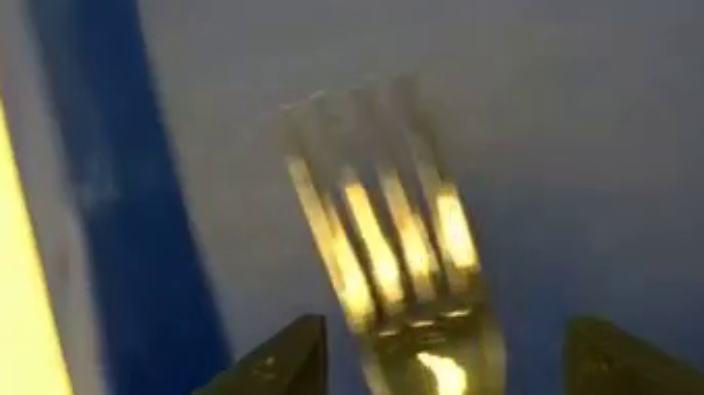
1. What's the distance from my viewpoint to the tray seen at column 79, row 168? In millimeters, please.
121 millimeters
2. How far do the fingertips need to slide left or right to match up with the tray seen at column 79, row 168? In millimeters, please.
65 millimeters left
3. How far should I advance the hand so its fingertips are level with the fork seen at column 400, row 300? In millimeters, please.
17 millimeters
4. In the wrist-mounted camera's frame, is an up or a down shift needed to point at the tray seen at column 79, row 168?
up
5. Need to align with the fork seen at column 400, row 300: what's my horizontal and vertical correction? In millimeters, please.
7 millimeters left / 1 millimeter up
